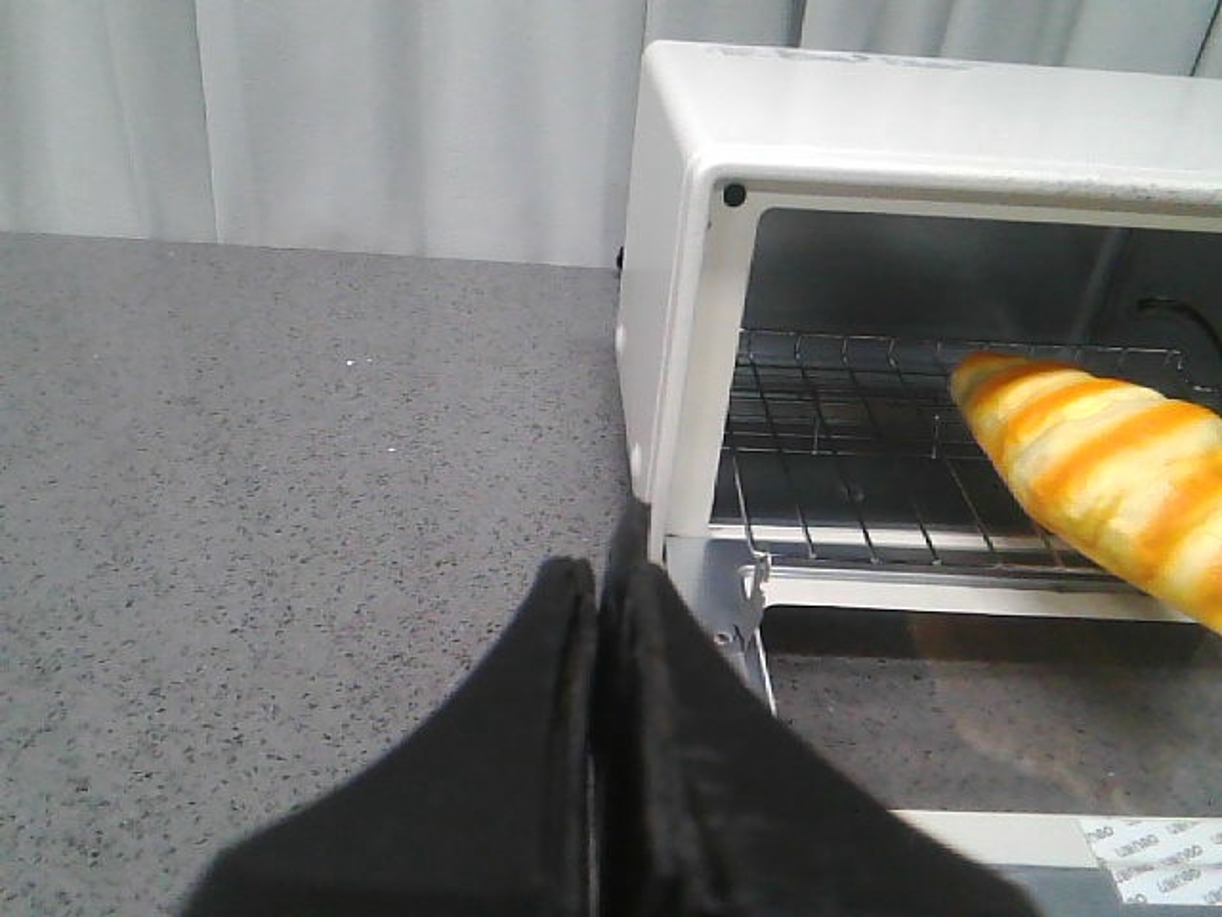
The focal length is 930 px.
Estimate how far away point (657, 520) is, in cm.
38.1
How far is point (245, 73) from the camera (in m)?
0.662
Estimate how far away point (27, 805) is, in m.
0.312
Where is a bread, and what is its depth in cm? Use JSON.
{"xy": [1108, 480], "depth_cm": 32.6}
